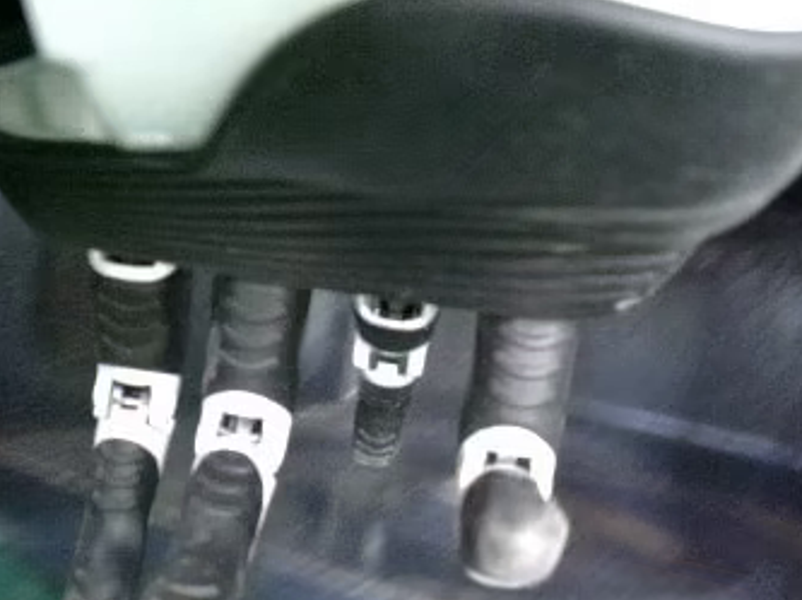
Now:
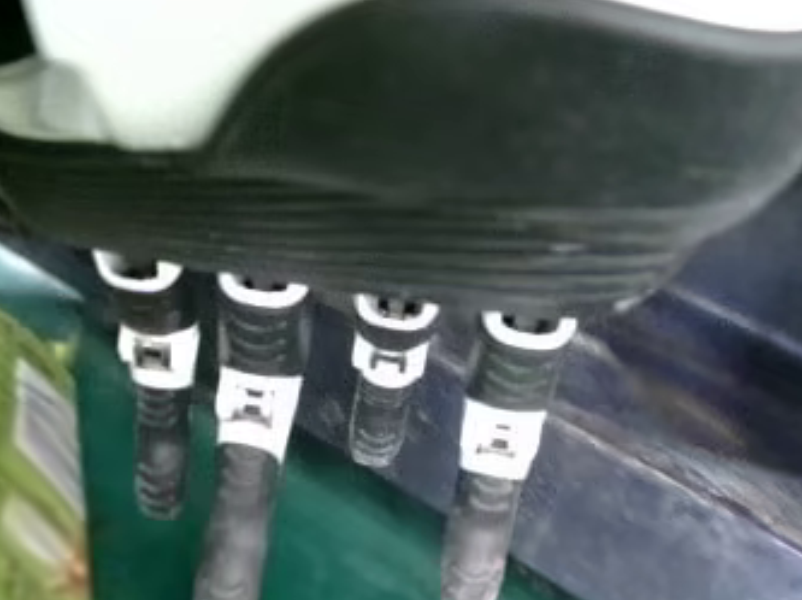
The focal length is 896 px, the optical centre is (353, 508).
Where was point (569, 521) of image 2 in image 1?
out of view
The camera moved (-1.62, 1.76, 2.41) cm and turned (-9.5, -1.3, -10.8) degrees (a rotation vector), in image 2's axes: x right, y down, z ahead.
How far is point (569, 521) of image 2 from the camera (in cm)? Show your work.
Same point in image 1: out of view, so can't triangulate
Estimated depth ≈ 21.8 cm
